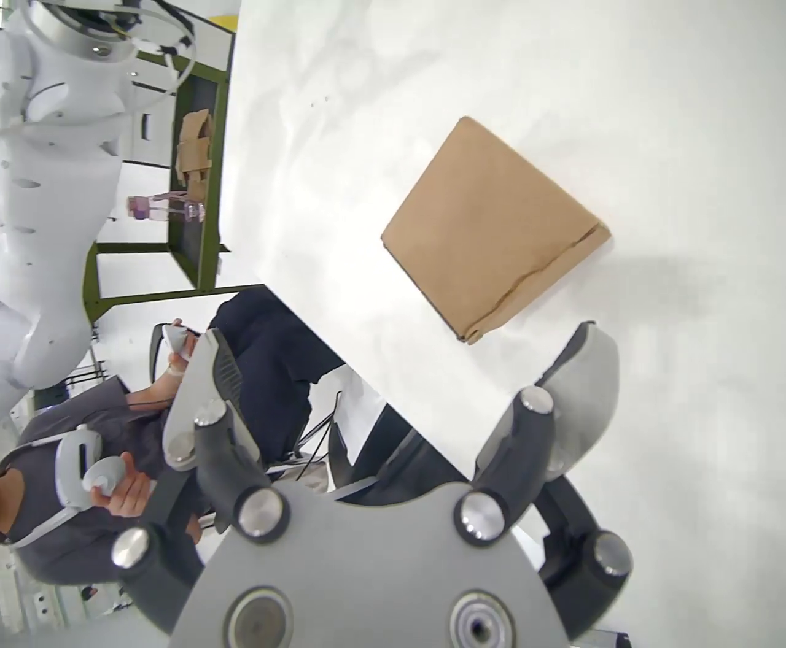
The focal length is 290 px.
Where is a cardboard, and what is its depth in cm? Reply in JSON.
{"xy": [484, 232], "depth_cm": 14.2}
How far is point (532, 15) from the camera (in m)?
0.171
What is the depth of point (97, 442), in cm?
56.4
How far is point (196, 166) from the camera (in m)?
0.795
